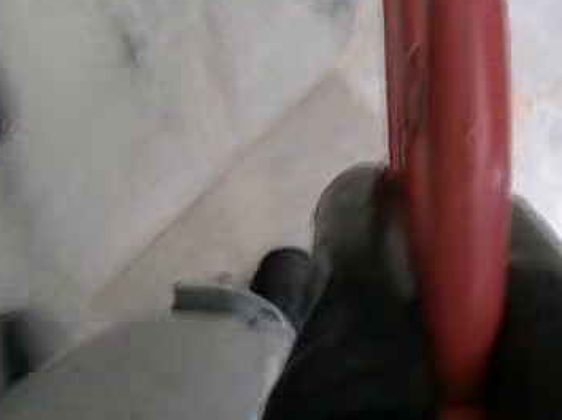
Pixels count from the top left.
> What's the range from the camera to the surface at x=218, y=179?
~25.7 inches
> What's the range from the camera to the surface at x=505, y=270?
~2.5 inches
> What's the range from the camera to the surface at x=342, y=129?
~25.2 inches
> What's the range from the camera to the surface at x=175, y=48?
~26.0 inches
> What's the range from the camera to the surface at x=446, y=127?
~2.3 inches
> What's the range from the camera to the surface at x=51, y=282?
~26.4 inches
